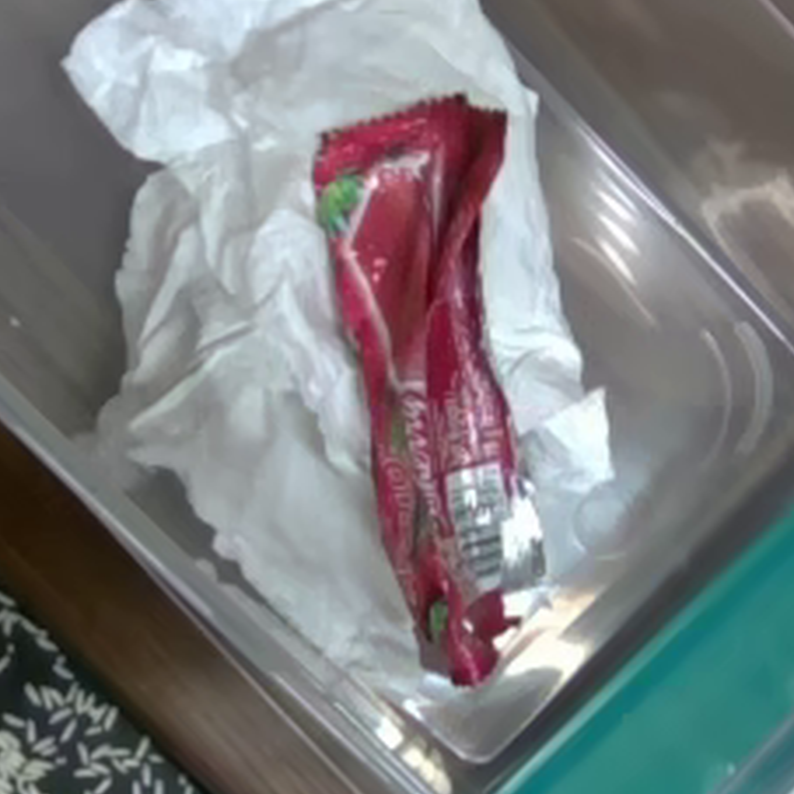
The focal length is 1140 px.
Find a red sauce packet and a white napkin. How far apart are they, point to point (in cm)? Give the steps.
Red sauce packet: at (410, 162), depth ≈ 27.1 cm
White napkin: at (316, 26), depth ≈ 29.1 cm
Gap across the image ≈ 4.6 cm
Depth gap = 29.1 - 27.1 = 2.0 cm
Total distance = √(gap across the image² + depth gap²) = √(4.6² + 2.0²) = 5.0 cm
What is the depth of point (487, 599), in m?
0.276
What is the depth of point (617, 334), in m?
0.336
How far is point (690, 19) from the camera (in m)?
0.275
